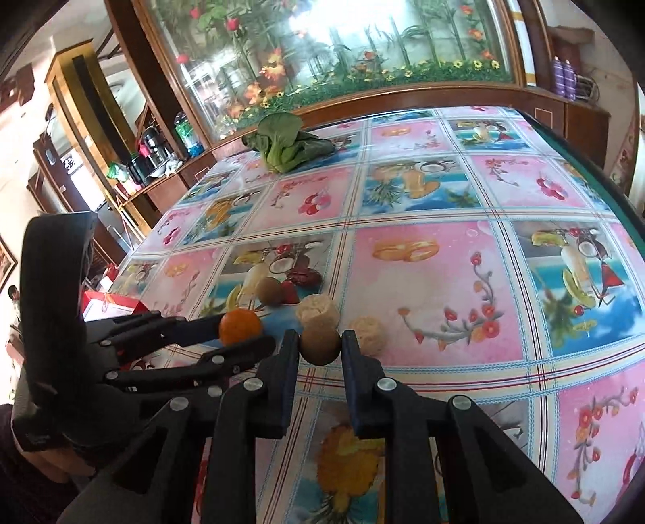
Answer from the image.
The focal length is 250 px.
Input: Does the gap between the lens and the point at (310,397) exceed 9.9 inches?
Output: No.
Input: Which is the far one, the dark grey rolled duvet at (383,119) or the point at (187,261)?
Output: Not in frame.
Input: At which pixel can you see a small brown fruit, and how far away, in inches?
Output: (319,346), 4.3 inches
